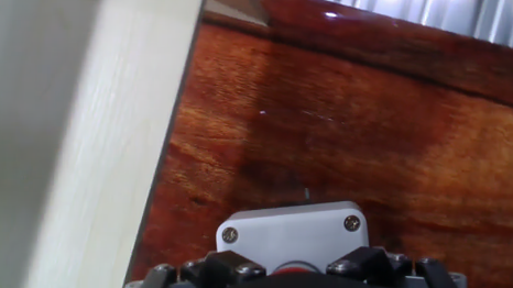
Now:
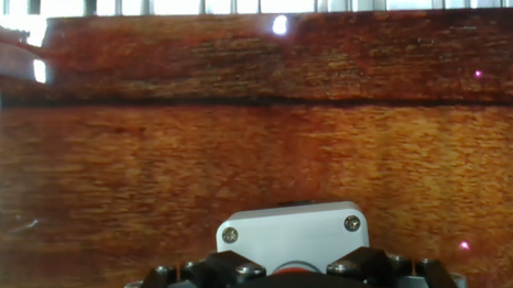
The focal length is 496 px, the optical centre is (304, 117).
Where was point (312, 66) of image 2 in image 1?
[456, 67]
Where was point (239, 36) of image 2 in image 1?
[419, 38]
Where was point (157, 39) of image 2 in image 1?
[373, 27]
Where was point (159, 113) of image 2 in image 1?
[362, 69]
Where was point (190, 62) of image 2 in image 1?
[388, 45]
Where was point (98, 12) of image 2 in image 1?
[341, 1]
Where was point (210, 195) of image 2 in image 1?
[378, 123]
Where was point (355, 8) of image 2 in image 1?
[491, 41]
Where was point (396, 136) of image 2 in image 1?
[493, 120]
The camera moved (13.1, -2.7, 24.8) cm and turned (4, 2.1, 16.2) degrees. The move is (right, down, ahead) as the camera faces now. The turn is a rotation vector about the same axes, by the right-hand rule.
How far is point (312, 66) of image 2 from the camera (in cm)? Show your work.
Same point in image 1: (456, 67)
Lens distortion: small
With the camera's turn undone = (456, 67) rotated by (-4, -2.1, -16.2) degrees = (421, 65)
Shift in x = 421 - 312 = 109 px
Pixels from centre = 421 - 304 = 117 px
Depth = (focal length * move right - pixels from centre * move ahead) / shift = (496 * 13.1 - 117 * 24.8) / 109 = (6497.6 - 2901.6) / 109 = 3596 / 109 = 33.0 cm
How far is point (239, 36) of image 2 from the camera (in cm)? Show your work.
Same point in image 1: (419, 38)
Lens distortion: small
With the camera's turn undone = (419, 38) rotated by (-4, -2.1, -16.2) degrees = (378, 47)
Shift in x = 378 - 239 = 139 px
Pixels from centre = 378 - 304 = 74 px
Depth = (focal length * move right - pixels from centre * move ahead) / shift = (496 * 13.1 - 74 * 24.8) / 139 = (6497.6 - 1835.2) / 139 = 4662.4 / 139 = 33.5 cm
